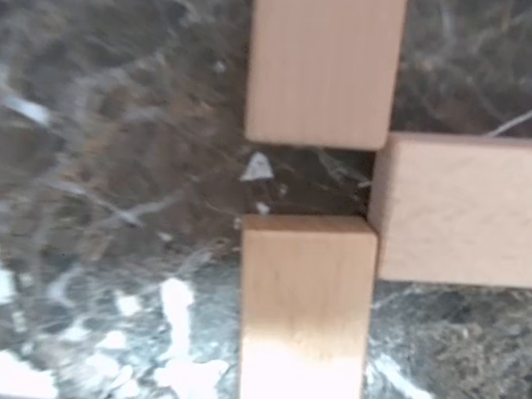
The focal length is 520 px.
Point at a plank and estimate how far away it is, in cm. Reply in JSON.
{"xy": [305, 255], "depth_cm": 11.4}
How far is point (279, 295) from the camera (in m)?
0.117
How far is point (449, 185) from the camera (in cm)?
11.0
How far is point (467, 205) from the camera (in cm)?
11.1
